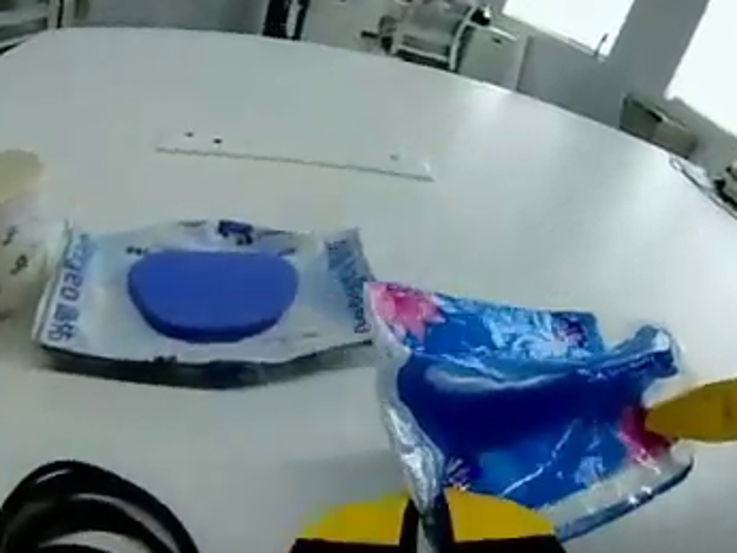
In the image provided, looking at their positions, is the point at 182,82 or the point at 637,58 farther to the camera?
the point at 637,58

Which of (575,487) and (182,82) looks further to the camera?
(182,82)

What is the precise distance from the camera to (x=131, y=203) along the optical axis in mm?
325

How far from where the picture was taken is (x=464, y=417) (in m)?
0.125

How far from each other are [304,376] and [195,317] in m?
0.070

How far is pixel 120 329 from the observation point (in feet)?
0.728

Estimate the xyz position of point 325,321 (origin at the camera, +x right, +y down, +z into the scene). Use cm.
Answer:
(-2.5, 2.6, 26.6)

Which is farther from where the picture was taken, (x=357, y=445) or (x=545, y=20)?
(x=545, y=20)

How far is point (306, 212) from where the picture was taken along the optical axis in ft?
1.217

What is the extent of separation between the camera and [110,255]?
0.261 m

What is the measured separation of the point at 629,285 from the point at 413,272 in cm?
25.4

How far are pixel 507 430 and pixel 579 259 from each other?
348 mm

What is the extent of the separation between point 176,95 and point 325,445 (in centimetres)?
48.8

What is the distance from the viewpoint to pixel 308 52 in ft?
2.662

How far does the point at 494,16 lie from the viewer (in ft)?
12.388

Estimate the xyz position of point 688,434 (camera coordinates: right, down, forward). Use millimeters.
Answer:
(127, 64, 140)

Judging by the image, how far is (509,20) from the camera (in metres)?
3.553
